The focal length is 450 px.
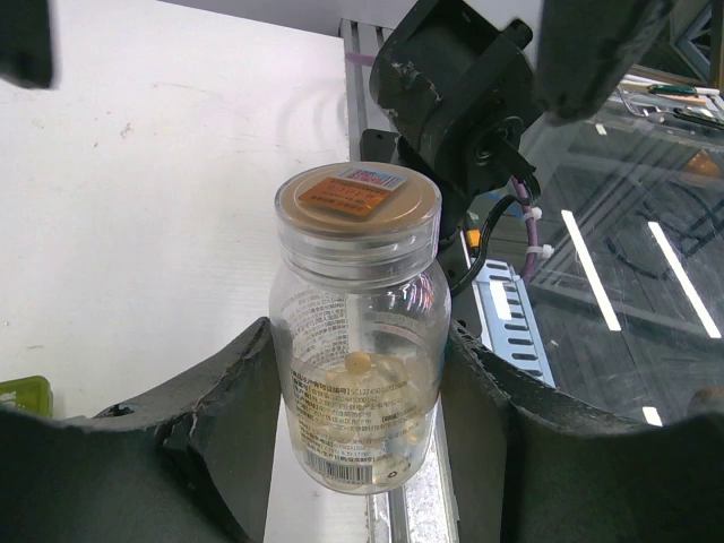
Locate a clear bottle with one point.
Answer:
[360,341]

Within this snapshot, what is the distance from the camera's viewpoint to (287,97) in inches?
15.36

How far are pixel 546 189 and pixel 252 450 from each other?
37.8cm

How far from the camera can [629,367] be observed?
0.30 meters

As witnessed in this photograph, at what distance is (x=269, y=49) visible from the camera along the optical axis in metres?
0.43

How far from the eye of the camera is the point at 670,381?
306 mm

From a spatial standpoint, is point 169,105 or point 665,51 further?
point 665,51

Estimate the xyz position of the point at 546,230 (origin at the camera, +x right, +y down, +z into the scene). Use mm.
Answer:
(155, -38, 370)

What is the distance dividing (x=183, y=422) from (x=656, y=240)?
0.45m

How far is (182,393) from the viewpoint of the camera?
8.4cm

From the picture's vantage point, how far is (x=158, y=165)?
0.31 meters

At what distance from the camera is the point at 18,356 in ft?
0.71

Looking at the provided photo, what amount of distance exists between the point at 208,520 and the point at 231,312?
18.7 cm

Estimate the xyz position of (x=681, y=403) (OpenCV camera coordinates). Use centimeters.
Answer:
(21.6, 8.6, 29.7)

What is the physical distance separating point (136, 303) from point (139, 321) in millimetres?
12

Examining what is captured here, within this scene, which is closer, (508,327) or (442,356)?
(442,356)

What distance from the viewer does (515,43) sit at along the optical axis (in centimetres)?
19.7

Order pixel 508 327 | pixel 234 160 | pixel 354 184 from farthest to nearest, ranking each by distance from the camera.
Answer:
pixel 234 160 > pixel 508 327 > pixel 354 184
